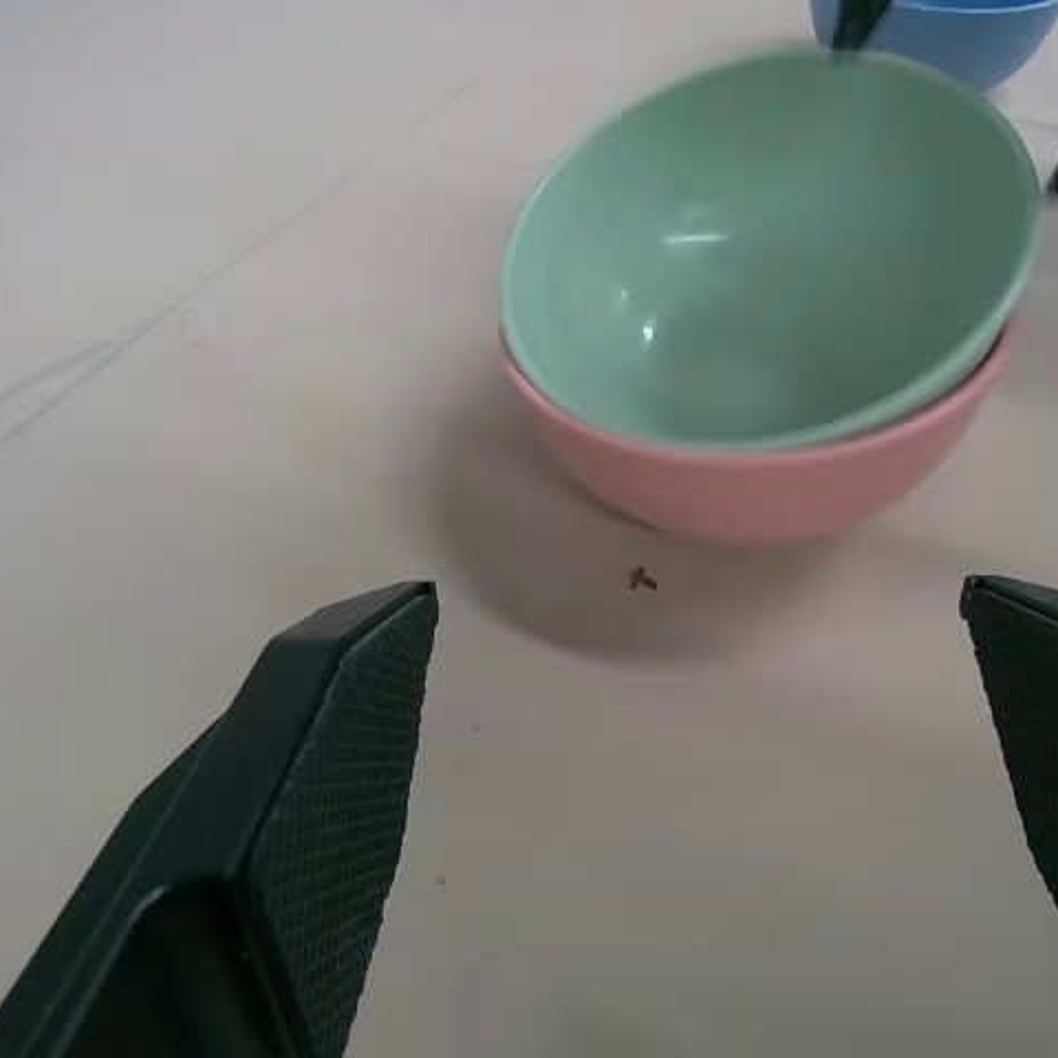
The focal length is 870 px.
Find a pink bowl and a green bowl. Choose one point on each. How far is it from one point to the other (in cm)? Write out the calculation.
Pink bowl: at (765, 497), depth ≈ 18.4 cm
Green bowl: at (781, 254), depth ≈ 26.0 cm
Difference across the image ≈ 7.8 cm
Depth difference = 26.0 - 18.4 = 7.6 cm
Distance = sqrt(difference across the image^2 + depth difference^2) = sqrt(7.8^2 + 7.6^2) = 10.9 cm
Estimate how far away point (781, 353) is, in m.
0.255
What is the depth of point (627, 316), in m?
0.260
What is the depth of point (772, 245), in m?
0.261
